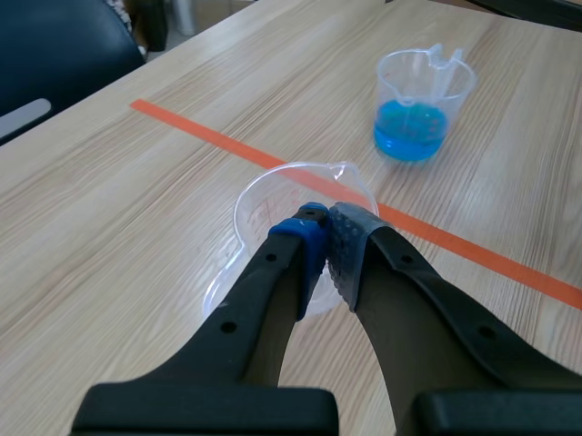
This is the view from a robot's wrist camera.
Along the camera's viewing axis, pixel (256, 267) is 8.3 cm out.
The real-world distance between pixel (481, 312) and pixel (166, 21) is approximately 233.7 cm.
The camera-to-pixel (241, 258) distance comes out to 31.6 cm.
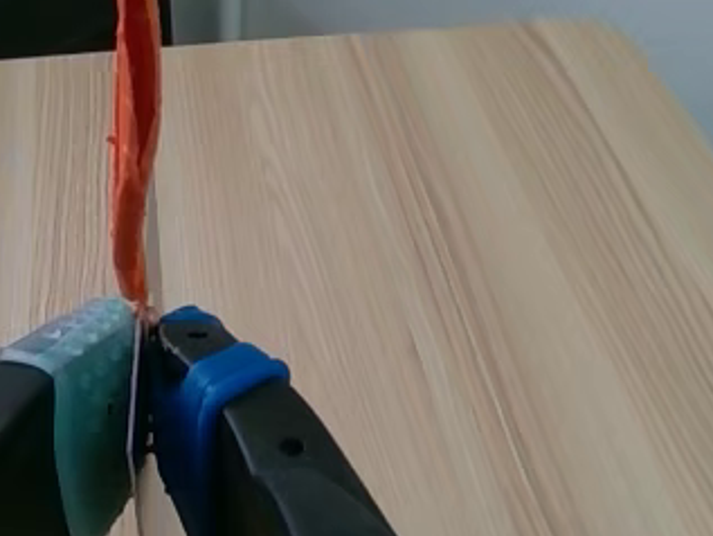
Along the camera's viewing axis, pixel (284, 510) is 7.8 cm out.
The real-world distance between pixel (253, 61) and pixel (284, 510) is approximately 64.6 cm.
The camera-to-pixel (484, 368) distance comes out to 51.2 cm.
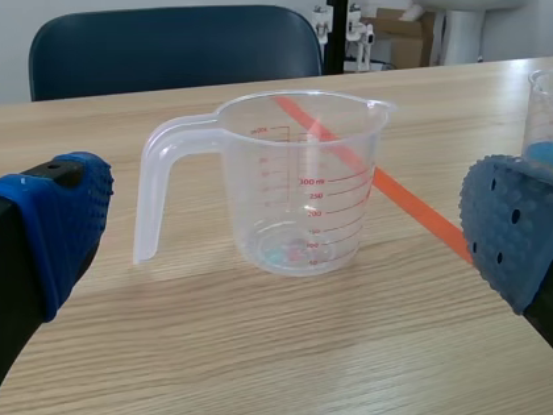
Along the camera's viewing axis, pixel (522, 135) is 51.4 cm out.
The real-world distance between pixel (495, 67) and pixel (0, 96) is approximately 153.6 cm.
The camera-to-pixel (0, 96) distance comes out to 165.3 cm.
